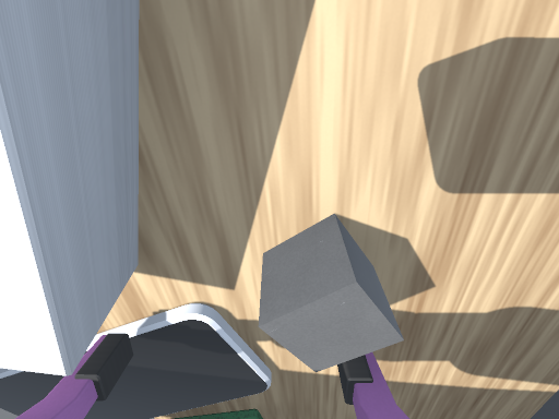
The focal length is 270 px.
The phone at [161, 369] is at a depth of 5 inches.
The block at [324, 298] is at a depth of 3 inches.
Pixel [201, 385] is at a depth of 6 inches.
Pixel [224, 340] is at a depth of 5 inches.
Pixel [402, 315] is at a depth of 5 inches.
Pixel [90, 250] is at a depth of 3 inches.
